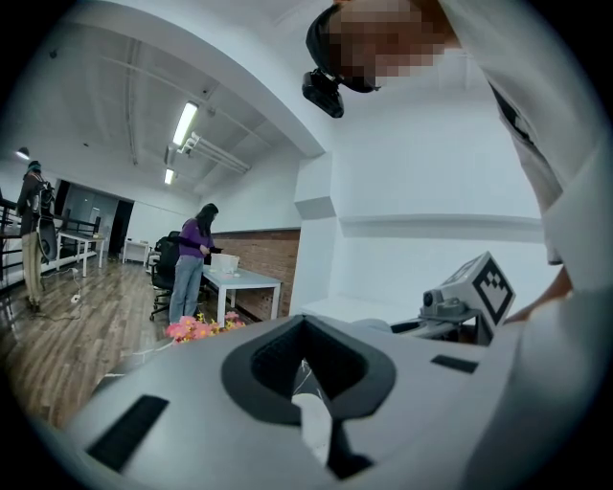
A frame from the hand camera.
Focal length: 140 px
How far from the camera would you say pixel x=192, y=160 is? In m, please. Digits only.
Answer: 2.82
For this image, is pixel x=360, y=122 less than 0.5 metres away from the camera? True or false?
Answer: false
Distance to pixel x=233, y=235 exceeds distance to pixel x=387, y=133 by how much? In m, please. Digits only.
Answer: 1.78
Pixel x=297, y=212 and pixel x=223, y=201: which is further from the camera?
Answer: pixel x=223, y=201
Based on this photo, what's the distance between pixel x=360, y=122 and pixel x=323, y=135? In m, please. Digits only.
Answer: 0.55
